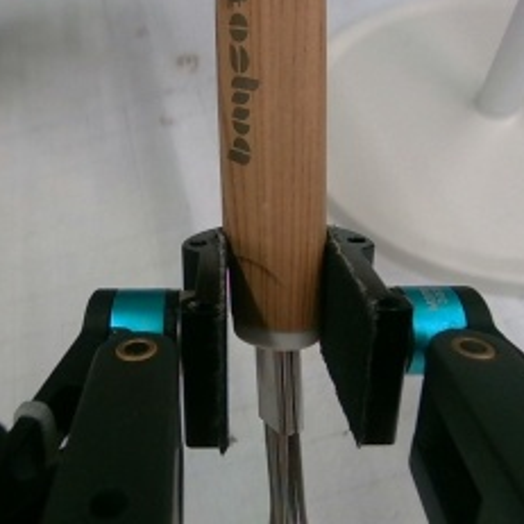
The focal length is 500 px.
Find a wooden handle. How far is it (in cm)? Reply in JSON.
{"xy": [271, 10], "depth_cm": 8.0}
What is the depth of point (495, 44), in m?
0.280
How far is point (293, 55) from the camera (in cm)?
7.9
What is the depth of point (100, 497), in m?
0.046
